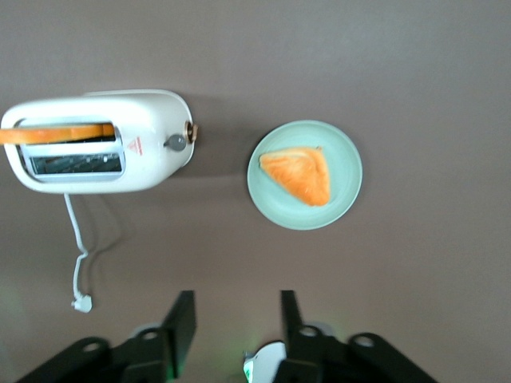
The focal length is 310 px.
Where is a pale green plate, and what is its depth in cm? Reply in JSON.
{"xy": [277, 205], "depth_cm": 58.4}
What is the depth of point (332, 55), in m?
0.496
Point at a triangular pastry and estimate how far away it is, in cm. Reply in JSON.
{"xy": [299, 169], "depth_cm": 51.5}
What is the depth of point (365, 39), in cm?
48.5
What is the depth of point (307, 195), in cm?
53.6
